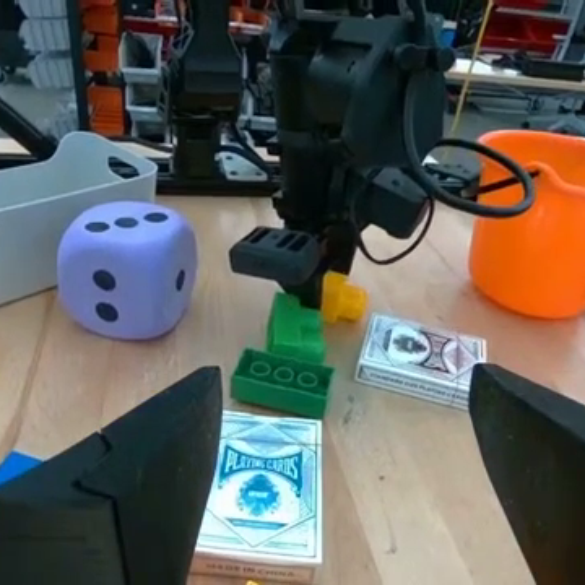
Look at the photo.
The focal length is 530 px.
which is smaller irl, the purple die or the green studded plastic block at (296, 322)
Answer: The green studded plastic block.
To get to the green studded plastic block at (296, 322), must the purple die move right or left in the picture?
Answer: Right.
